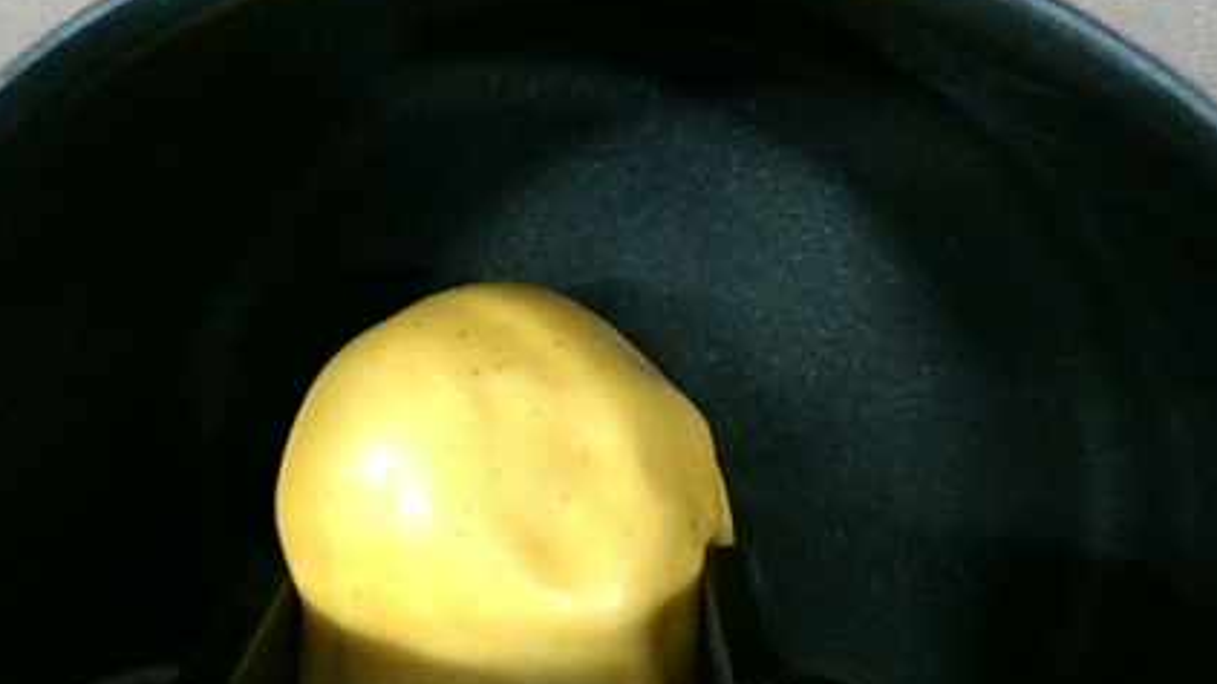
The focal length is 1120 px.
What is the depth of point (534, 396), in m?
0.14
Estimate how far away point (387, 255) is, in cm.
18.1
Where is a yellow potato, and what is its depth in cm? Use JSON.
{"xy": [503, 509], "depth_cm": 13.3}
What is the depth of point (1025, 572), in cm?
17.3
